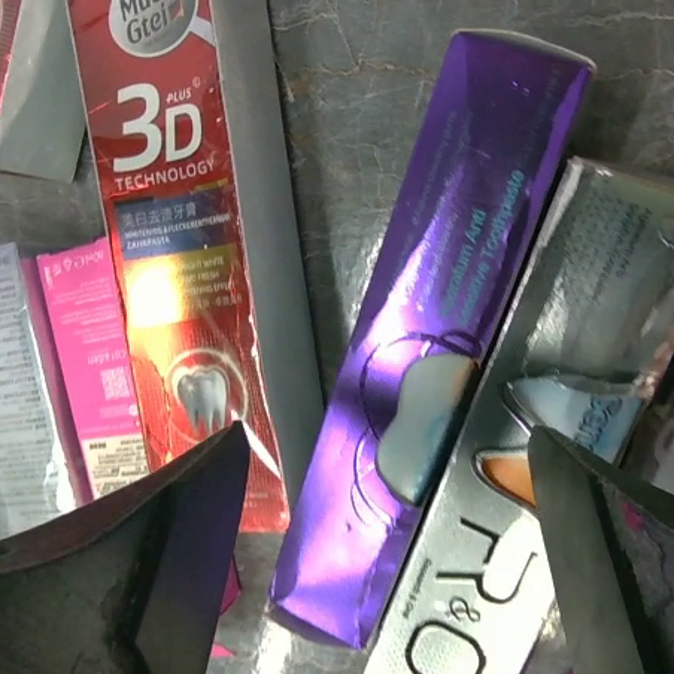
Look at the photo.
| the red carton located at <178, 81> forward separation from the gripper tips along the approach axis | 4 inches |
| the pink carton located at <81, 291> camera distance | 9 inches |
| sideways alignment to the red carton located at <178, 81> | 3 inches left |
